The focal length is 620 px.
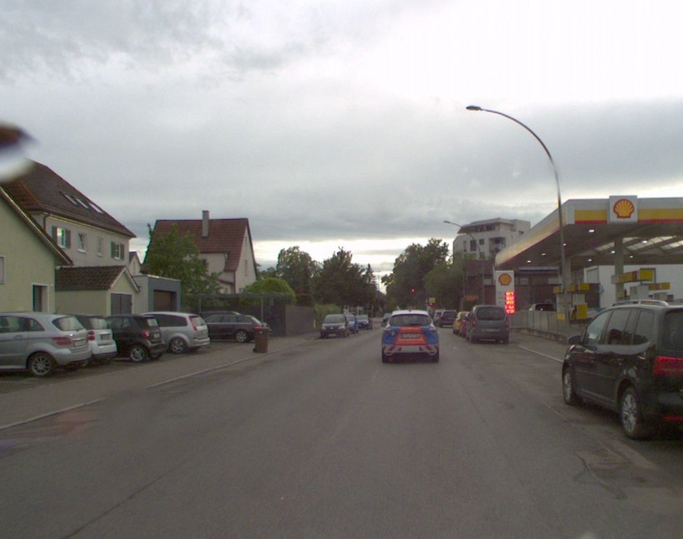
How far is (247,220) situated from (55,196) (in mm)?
22056

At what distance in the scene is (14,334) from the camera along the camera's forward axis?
15.9 m

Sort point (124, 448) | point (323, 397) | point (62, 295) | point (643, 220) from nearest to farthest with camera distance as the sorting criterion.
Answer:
point (124, 448) → point (323, 397) → point (643, 220) → point (62, 295)

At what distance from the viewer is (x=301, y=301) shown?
162 feet

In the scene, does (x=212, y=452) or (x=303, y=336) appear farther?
(x=303, y=336)

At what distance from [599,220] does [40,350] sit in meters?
21.6

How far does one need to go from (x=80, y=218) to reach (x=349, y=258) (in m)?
37.5

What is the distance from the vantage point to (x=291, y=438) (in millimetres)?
7608

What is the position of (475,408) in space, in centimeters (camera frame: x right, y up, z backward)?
(211, -214, -929)

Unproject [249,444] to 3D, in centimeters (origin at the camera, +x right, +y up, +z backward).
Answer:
(-107, -208, -741)

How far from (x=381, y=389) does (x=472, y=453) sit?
5.55m

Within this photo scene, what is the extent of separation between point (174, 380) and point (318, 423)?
8644 millimetres

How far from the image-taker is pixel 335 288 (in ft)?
235

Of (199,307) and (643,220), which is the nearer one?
(643,220)

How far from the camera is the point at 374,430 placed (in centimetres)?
780

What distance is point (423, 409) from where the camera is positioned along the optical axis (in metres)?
9.20

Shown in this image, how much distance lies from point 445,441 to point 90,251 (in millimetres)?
39784

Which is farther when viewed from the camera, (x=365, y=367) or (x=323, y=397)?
(x=365, y=367)

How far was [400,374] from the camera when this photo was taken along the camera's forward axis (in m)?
14.8

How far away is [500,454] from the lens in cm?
631

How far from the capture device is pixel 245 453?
695cm

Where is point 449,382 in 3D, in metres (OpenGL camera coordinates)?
(2.31, -2.36, -12.71)

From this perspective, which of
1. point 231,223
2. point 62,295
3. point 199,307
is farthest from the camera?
point 231,223
